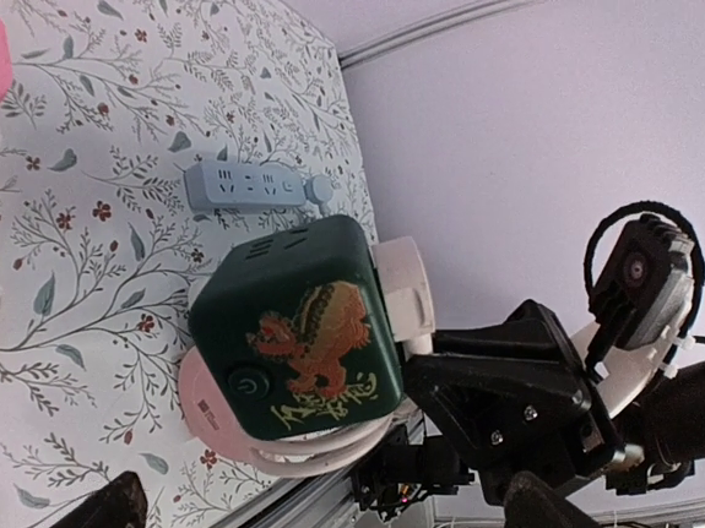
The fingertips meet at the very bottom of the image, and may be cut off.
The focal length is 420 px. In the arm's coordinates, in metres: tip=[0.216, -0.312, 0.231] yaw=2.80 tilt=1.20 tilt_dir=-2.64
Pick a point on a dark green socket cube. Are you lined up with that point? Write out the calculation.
Dark green socket cube: pixel (288, 324)
Where the gripper would land, going straight down: (11, 433)
Offset right in the picture: about -0.002 m
Offset up in the picture: about 0.047 m
Picture right, in the arm's axes = (cos(yaw), sin(yaw)) = (cos(2.80), sin(2.80)) = (-0.942, 0.335)
Picture up, in the arm's axes = (-sin(yaw), cos(yaw)) = (-0.335, -0.942)
Move = offset right * picture right + offset up * picture up = -0.002 * (-0.942, 0.335) + 0.047 * (-0.335, -0.942) = (-0.014, -0.045) m
Goal = tip + move = (0.216, -0.312) + (-0.014, -0.045) = (0.202, -0.357) m
Length of the move = sqrt((-0.014)^2 + (-0.045)^2) = 0.047 m
Lined up (within 0.02 m)? 0.047 >= 0.02, so no
